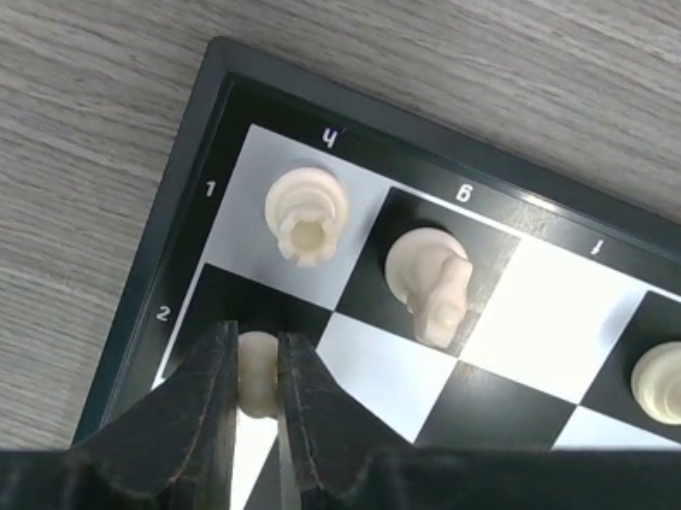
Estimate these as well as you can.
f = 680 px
Hey, quick one: is the chessboard at (x=585, y=281) or the white pawn at (x=428, y=269) closer to the gripper's fingertips? Answer in JSON. Answer: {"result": "white pawn"}
in this photo, which way does the chessboard at (x=585, y=281) have to slide to end up at the small cream plastic pawn at (x=256, y=343): right or left? Answer in JSON. Answer: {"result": "left"}
